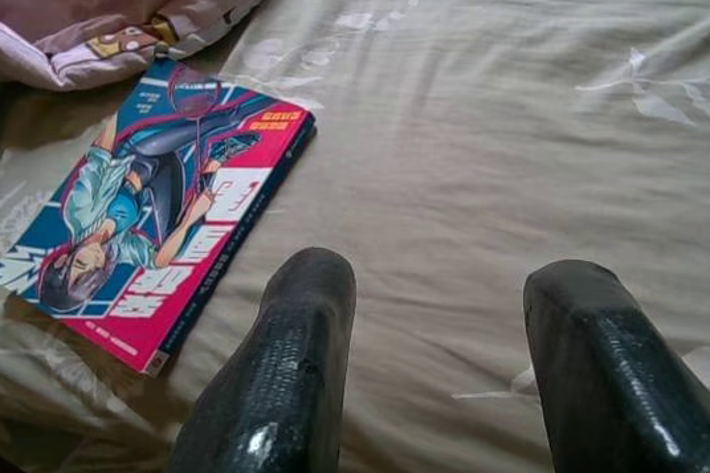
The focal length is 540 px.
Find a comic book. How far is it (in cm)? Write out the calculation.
Location: (160, 220)
Edges: (71, 328), (227, 83)
Size in the image = √((227 − 71)² + (328 − 83)²) = 290 px
Real size ≈ 20.2 cm
Depth = focal length × real size / size in the image = 540 × 20.2 / 290 = 37.6 cm
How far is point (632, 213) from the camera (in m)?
0.32
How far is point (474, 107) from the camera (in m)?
0.37
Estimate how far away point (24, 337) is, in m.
0.36
